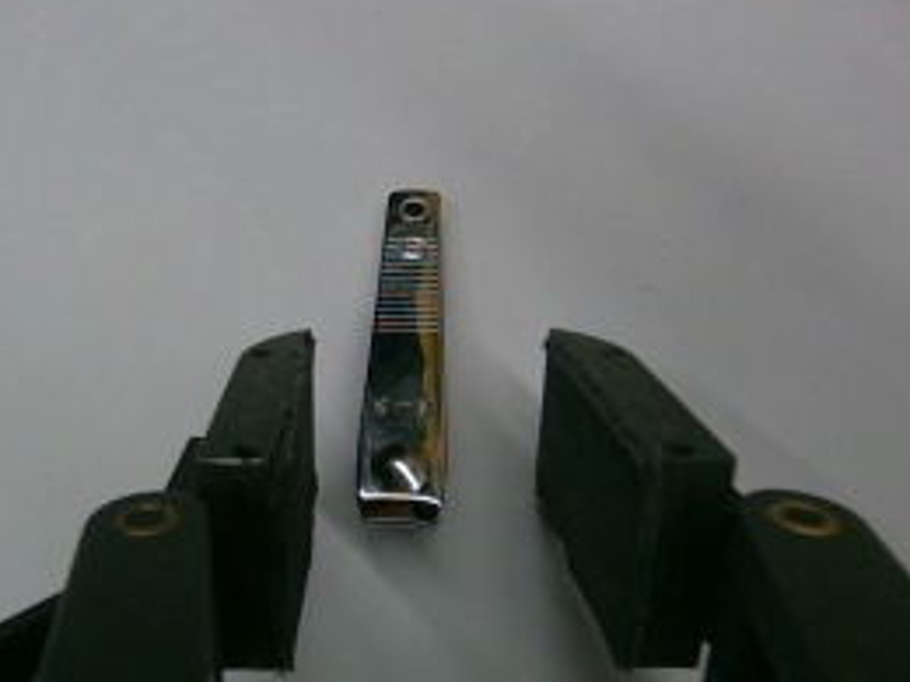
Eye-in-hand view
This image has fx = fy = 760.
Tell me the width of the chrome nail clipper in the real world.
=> 11 millimeters
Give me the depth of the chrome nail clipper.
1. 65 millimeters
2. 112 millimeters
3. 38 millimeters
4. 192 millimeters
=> 2
